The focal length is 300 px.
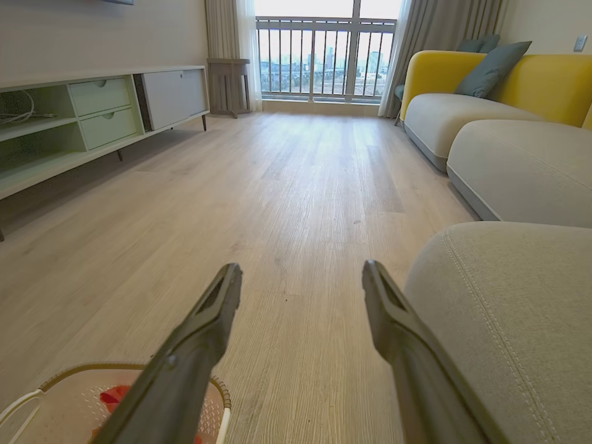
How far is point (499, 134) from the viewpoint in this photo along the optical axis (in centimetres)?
120.6

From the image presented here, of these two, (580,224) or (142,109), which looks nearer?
(580,224)

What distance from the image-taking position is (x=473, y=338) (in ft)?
1.111

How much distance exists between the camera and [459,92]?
2.457 m

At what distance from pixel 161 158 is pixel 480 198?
1826 millimetres

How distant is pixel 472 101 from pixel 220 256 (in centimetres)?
196.3

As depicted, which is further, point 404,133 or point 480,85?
point 404,133

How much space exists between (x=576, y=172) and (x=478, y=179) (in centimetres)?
46.4

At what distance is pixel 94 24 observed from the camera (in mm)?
1775

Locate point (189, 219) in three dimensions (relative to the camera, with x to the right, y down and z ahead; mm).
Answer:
(-438, -8, 1259)

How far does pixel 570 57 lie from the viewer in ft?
5.242

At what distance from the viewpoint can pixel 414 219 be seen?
4.217 feet

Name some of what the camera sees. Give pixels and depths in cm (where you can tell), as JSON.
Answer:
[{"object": "pale wood-plank floor", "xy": [300, 185], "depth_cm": 161.9}, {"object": "pale wall", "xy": [28, 31], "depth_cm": 138.6}, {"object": "blue-grey cushion", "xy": [490, 68], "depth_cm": 222.7}, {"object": "low cream cabinet", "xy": [28, 129], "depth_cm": 111.9}, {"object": "tall window", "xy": [324, 56]}]

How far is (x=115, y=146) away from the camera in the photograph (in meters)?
1.562

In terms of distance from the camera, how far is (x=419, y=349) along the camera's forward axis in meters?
0.073

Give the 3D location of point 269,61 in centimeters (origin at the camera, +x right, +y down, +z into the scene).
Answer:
(-33.6, -201.8, 383.3)

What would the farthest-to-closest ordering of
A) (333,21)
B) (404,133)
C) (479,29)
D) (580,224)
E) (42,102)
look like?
(333,21), (479,29), (404,133), (42,102), (580,224)

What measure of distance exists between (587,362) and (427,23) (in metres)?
3.919
